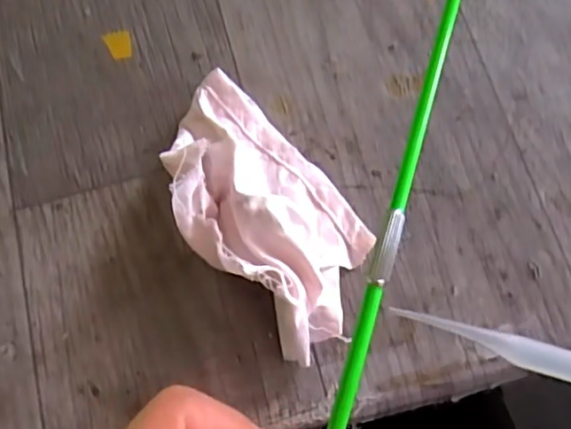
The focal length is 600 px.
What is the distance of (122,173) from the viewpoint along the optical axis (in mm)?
301

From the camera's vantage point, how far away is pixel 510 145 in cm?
29.7

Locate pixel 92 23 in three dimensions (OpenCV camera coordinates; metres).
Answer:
(-0.106, -0.105, 0.328)

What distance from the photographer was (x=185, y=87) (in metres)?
0.313

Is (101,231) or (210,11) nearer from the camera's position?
(101,231)

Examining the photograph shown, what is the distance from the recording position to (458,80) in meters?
0.308

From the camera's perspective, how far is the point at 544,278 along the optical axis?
0.277m

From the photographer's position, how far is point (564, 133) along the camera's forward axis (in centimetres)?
29.9

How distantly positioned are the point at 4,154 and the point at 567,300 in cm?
28.3

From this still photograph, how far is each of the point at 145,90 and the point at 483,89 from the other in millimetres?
175

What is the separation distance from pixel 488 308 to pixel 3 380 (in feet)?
0.734

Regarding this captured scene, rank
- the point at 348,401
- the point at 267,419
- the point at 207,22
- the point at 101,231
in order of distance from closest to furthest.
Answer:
1. the point at 348,401
2. the point at 267,419
3. the point at 101,231
4. the point at 207,22

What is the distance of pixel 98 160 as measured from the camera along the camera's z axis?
0.303 m

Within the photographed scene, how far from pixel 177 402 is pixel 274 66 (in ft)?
0.715

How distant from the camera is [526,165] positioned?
294 millimetres

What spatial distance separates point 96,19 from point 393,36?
0.532ft

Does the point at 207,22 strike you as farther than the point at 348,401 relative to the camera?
Yes

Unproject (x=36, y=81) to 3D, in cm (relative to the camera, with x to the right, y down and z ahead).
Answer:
(-13.3, -7.1, 32.0)

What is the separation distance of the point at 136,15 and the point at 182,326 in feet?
0.570

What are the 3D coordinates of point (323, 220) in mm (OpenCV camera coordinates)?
(18, 3, 285)

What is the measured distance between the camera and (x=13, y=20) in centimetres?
33.2

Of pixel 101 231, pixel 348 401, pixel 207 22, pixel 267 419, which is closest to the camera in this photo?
pixel 348 401
